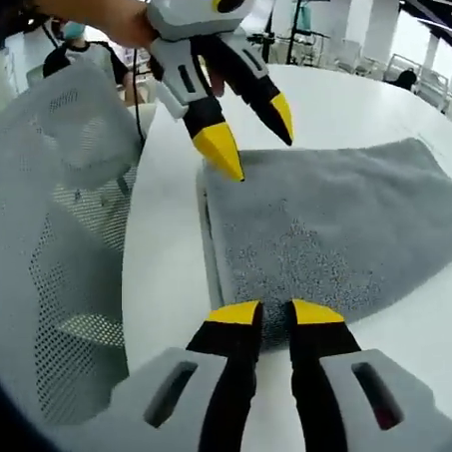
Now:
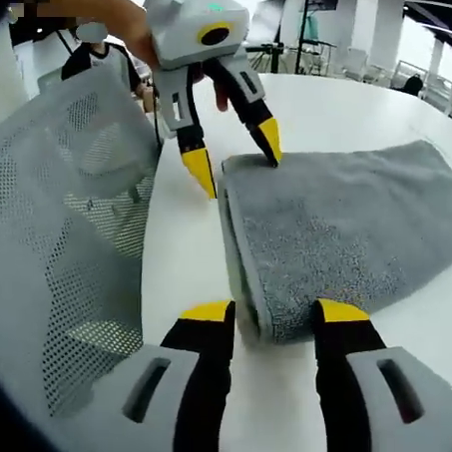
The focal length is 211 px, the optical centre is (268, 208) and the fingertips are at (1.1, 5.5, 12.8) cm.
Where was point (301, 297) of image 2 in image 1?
[276, 306]
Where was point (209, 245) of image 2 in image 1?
[188, 248]
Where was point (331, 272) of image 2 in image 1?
[309, 281]
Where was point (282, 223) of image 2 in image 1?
[261, 227]
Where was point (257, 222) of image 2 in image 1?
[236, 225]
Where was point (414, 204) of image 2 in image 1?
[401, 207]
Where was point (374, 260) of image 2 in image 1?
[355, 270]
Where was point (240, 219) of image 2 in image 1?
[219, 221]
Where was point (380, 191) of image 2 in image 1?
[365, 192]
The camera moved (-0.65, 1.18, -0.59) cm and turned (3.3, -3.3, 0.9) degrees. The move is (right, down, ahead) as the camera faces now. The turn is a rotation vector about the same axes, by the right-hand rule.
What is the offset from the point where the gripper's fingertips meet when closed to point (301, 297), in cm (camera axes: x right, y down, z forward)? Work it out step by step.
Match in image 1: (276, 306)
Lens distortion: too large to triangulate
Depth ≈ 12.9 cm
Right of the camera ≈ 2.2 cm
Down from the camera ≈ 5.8 cm
Offset = (right, down, depth) - fingertips = (2.2, 5.8, 12.9) - (1.1, 5.5, 12.8) = (1.1, 0.3, 0.1) cm
Would the fingertips close on that exact spot? yes
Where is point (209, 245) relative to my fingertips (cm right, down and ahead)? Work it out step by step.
Match in image 1: (188, 248)
Lens distortion: small
Corrected for the turn = (188, 248) rotated by (-3.3, 3.3, -0.9) degrees = (201, 261)
Shift in y = 261 - 245 = 16 px
Pixels from centre = 261 - 208 = 53 px
Depth = (focal length · move down - pixels from centre · move ahead) / shift = (211 · 1.18 - 53 · (-0.59)) / 16 = (248.98 - (-31.27)) / 16 = 280.25 / 16 = 17.5 cm
Right of the camera ≈ -5.1 cm
Down from the camera ≈ 3.2 cm
Offset = (right, down, depth) - fingertips = (-5.1, 3.2, 17.5) - (1.1, 5.5, 12.8) = (-6.2, -2.3, 4.7) cm
Would the fingertips close on that exact spot? no
